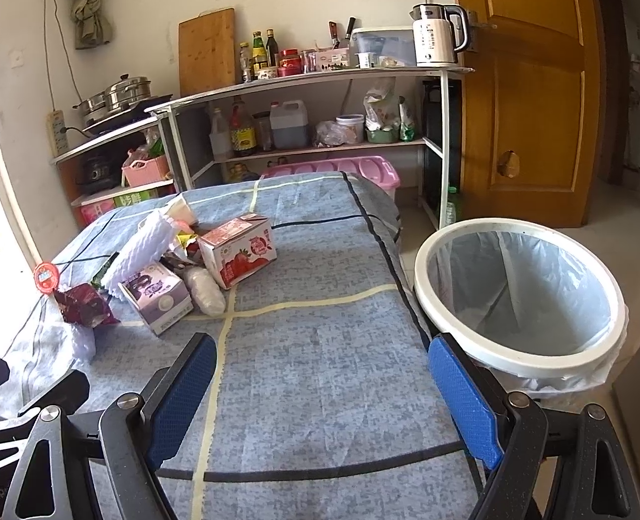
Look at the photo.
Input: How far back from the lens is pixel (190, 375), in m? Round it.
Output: 0.09
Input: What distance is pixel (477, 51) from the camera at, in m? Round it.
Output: 0.85
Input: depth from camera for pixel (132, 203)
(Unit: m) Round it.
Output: 1.20
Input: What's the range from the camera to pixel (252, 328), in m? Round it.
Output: 0.25
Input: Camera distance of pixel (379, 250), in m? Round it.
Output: 0.32
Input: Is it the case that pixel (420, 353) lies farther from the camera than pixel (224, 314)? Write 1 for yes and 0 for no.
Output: 0
